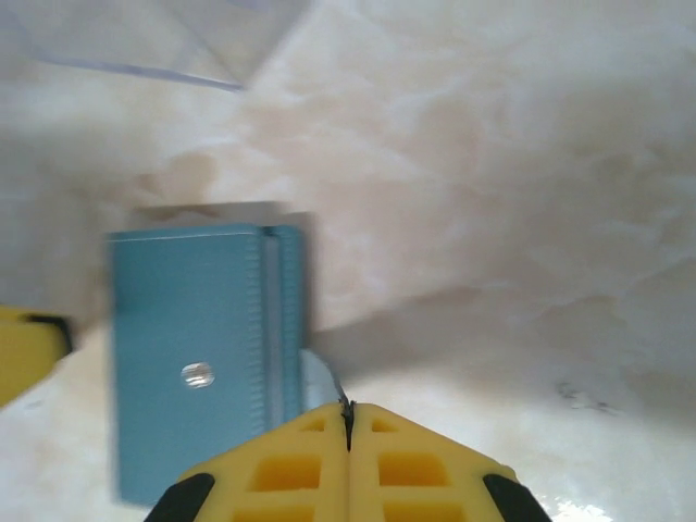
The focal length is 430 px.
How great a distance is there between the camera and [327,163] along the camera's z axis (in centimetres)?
15.0

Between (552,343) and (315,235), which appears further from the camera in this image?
(315,235)

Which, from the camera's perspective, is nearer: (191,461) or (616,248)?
(616,248)

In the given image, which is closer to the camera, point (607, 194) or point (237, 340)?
point (607, 194)

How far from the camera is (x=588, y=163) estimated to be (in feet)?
0.404

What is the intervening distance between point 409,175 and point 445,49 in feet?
0.137

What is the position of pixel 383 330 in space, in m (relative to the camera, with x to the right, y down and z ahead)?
(0.012, 0.022, 0.144)

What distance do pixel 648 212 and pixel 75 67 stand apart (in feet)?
0.758

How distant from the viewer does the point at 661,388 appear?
11.7 centimetres

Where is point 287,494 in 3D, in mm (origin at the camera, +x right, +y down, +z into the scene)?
(-8, 32, 59)

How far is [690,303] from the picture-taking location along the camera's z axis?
0.115 meters

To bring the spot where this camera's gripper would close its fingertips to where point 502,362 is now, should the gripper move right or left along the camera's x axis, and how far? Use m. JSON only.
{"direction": "right", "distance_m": 0.047}

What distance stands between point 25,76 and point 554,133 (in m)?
0.232

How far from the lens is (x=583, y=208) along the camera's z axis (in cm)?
12.4

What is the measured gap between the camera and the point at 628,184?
120 millimetres

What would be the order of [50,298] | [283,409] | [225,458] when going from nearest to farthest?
[225,458] < [283,409] < [50,298]

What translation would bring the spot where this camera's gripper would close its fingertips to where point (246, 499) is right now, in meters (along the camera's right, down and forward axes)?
(-0.015, -0.003, -0.035)

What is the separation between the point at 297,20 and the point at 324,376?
0.128 meters

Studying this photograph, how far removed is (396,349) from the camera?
142 millimetres

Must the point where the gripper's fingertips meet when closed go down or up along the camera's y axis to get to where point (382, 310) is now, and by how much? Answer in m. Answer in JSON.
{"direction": "up", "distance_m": 0.020}

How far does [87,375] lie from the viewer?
18.8 centimetres

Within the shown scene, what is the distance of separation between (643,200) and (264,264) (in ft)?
0.376

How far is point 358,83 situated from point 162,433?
0.470 ft

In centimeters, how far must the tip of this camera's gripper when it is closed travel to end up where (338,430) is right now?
1.7

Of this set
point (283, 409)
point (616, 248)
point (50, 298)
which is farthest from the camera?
point (50, 298)

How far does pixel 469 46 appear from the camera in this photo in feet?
0.440

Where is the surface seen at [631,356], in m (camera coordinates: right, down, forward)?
(0.080, 0.026, 0.120)
